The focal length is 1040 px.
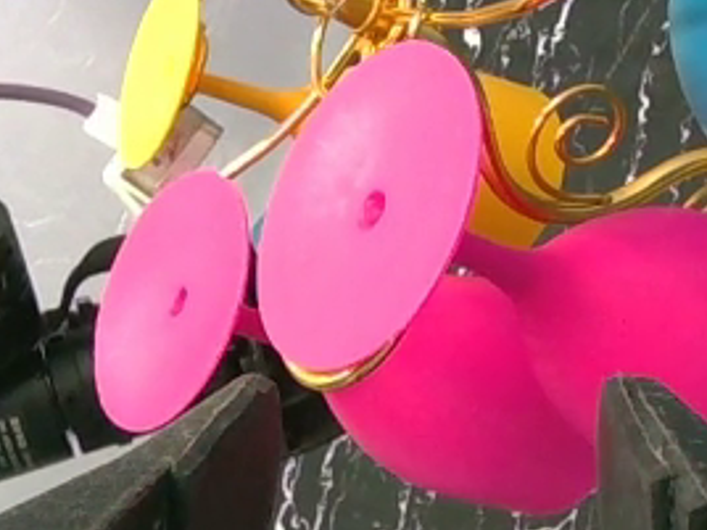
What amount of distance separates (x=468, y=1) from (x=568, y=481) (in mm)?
560

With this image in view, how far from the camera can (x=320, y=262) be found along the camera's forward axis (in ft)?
0.770

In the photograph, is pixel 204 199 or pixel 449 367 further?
pixel 449 367

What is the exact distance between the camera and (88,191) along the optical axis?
887 mm

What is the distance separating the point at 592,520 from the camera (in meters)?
0.582

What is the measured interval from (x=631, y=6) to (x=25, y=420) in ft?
1.528

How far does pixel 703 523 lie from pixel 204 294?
21.5 cm

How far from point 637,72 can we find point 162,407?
47.0cm

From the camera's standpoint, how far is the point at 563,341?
0.256 m

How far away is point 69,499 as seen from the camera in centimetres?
9.8

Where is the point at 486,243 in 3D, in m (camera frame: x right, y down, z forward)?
(0.032, -0.005, 0.244)

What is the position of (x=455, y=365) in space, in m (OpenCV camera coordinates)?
(0.032, 0.032, 0.327)

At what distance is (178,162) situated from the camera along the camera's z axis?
394 mm

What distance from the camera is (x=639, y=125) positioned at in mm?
640

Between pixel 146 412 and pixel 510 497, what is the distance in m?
0.136

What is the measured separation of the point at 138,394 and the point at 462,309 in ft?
0.347

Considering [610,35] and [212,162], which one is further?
[212,162]

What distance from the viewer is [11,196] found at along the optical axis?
85.4 centimetres

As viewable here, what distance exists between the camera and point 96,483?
0.333 ft

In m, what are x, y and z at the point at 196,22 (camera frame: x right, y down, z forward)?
(-0.052, -0.082, 0.363)

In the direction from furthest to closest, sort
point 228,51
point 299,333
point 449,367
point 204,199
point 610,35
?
point 228,51 → point 610,35 → point 449,367 → point 204,199 → point 299,333

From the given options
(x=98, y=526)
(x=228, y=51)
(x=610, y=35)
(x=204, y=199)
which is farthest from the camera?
(x=228, y=51)

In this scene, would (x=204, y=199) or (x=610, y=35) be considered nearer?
(x=204, y=199)
